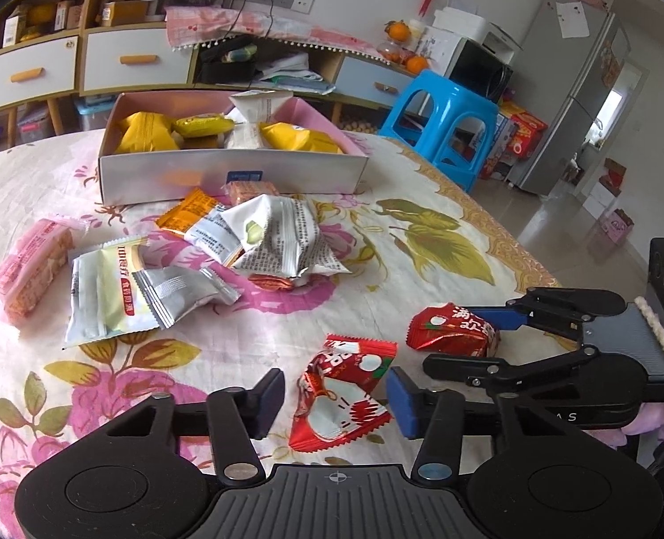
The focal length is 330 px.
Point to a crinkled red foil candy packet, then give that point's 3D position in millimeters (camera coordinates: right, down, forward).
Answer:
(339, 401), at (3, 55, 132)

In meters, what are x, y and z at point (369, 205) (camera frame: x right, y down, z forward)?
(0.039, -0.068, 0.347)

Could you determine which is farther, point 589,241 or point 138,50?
point 589,241

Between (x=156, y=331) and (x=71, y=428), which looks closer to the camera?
(x=71, y=428)

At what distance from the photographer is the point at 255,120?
0.37 m

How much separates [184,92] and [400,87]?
46.97 inches

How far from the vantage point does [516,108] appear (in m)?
1.60

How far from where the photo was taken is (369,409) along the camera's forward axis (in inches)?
5.18

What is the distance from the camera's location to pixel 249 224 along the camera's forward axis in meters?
0.22

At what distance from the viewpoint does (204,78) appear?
0.92 metres

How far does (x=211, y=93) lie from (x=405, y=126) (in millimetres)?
1296

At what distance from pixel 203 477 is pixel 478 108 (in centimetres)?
129.3

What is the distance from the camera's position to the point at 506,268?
0.35 metres

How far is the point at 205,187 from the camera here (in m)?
0.26

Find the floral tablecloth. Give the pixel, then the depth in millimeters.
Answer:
[428, 263], 300 millimeters

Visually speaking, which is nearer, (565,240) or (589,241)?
(565,240)

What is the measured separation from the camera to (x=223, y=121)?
315 mm

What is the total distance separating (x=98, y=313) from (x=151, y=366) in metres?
0.04

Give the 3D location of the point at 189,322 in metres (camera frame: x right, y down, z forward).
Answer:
(-0.085, 0.031, 0.183)
